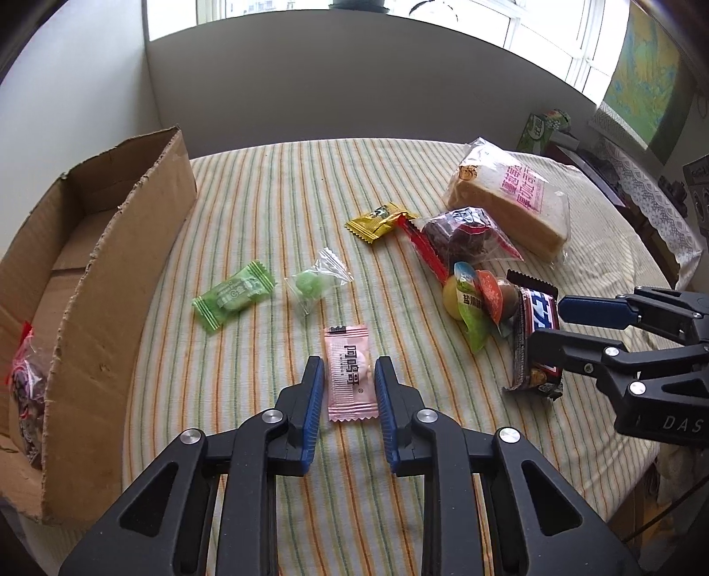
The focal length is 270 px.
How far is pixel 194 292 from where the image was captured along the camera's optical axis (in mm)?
142

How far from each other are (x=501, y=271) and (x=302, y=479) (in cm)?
17.5

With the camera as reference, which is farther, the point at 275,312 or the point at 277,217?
the point at 277,217

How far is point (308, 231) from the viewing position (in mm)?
175

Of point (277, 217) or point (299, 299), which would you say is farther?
point (277, 217)

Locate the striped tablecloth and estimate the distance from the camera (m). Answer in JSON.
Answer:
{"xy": [274, 186], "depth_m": 0.201}

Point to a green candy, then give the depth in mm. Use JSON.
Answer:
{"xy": [231, 294], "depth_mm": 139}

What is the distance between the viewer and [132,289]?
110mm

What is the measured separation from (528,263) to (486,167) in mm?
84

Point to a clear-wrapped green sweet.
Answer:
(316,281)

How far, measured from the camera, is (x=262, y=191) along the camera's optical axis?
197 millimetres

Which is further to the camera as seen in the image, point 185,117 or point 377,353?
point 185,117

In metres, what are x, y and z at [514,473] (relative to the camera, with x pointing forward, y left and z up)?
(0.049, -0.043, -0.047)

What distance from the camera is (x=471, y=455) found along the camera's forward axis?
63mm

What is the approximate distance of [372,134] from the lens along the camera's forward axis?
2.092ft

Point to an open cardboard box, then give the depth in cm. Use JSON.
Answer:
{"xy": [115, 266], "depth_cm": 9.3}

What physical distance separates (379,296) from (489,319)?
0.063 meters

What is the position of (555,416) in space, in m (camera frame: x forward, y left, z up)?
(0.111, -0.118, -0.070)

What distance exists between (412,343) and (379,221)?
0.083 m

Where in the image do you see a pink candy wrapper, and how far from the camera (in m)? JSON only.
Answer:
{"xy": [350, 372], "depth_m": 0.122}

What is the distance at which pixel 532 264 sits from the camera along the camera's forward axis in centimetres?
17.8

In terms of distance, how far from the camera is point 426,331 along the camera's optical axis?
0.140 meters
